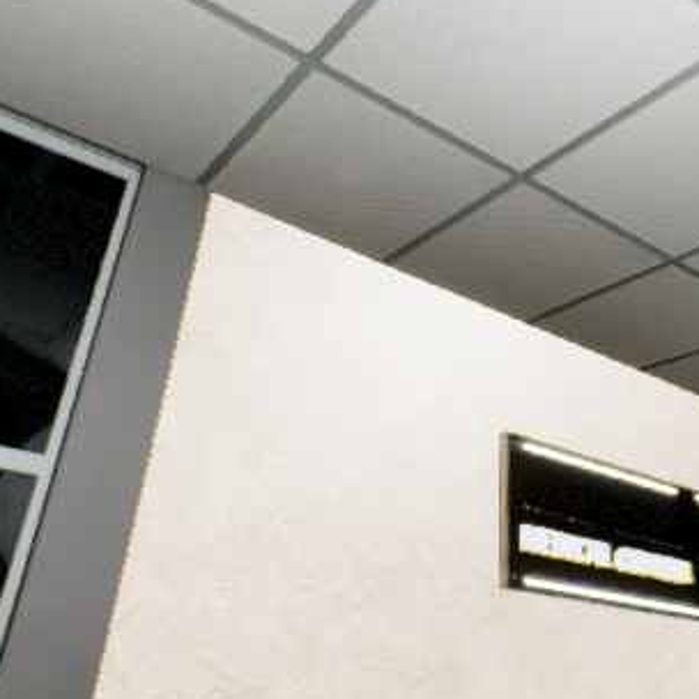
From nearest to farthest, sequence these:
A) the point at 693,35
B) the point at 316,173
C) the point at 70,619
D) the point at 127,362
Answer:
the point at 693,35, the point at 70,619, the point at 127,362, the point at 316,173

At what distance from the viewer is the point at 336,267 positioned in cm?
356

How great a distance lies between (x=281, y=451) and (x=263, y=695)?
0.87 meters

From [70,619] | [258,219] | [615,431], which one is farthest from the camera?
[615,431]

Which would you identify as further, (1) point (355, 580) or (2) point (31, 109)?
(1) point (355, 580)

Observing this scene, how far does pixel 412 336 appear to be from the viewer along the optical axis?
3.71 metres

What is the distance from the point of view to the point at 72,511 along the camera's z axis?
2627 millimetres

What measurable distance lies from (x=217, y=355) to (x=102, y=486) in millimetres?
679

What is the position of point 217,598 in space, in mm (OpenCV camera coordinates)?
(-470, 889, 2847)

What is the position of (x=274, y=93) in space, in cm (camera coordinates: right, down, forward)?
(-27, -95, 263)

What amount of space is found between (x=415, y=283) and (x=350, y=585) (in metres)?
1.50

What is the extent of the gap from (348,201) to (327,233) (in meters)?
0.31

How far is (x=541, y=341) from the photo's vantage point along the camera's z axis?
4.24 meters

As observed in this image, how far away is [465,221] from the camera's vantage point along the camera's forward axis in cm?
326

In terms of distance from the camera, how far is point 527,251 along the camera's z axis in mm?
3444

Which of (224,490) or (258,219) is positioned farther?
(258,219)

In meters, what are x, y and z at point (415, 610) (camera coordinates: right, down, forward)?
(0.29, 1.10, 3.29)

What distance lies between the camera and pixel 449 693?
3.28 m

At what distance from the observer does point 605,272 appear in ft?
11.6

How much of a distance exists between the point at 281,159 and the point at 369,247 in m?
0.75

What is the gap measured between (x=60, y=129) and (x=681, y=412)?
4055 millimetres

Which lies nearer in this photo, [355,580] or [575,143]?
[575,143]

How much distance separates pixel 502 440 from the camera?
3.82 metres
